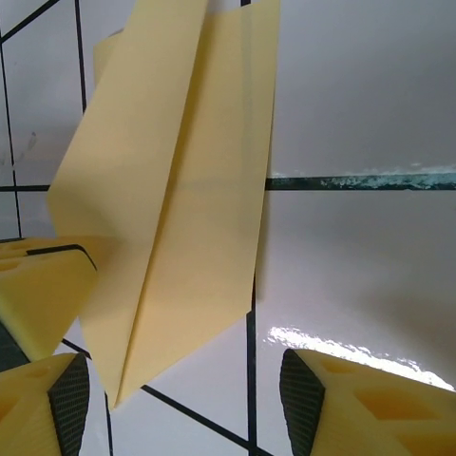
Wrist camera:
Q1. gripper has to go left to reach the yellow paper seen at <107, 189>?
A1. Yes

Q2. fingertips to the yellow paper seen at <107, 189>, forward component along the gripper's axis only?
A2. Approx. 9.3 centimeters

